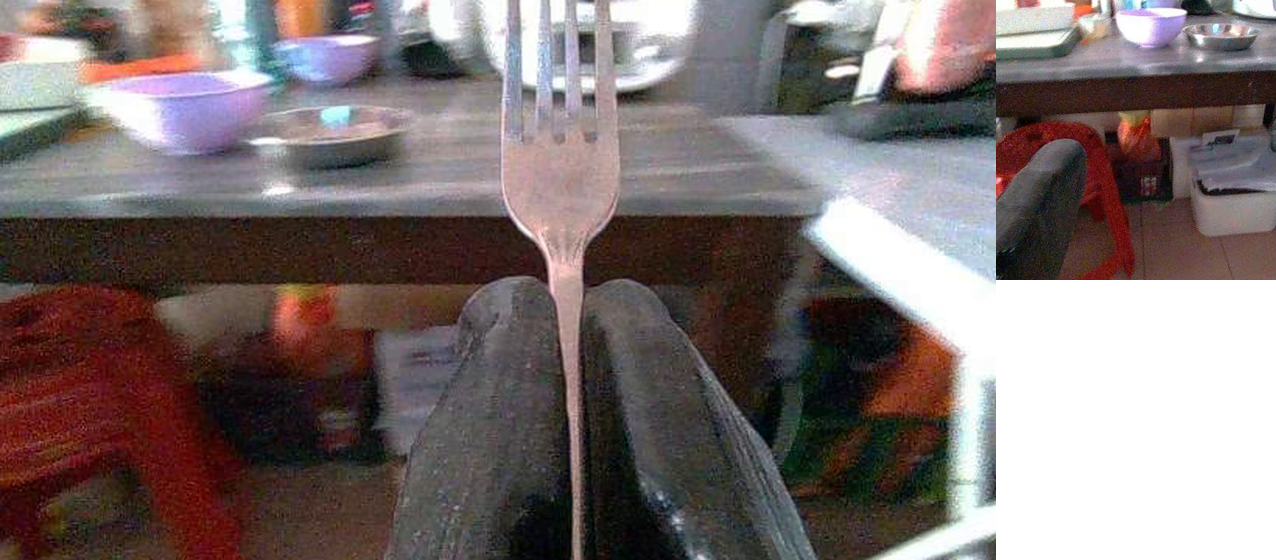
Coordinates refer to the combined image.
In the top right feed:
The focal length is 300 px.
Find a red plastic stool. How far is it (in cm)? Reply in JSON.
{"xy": [1114, 215], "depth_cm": 80.4}
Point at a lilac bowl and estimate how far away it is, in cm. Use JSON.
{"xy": [1150, 26], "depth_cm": 51.8}
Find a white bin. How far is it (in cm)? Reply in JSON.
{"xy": [1238, 201], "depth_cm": 96.4}
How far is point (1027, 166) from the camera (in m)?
0.078
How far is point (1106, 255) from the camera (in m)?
0.974
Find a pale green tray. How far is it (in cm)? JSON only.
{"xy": [998, 40], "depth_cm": 54.3}
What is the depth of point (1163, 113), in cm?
100.2
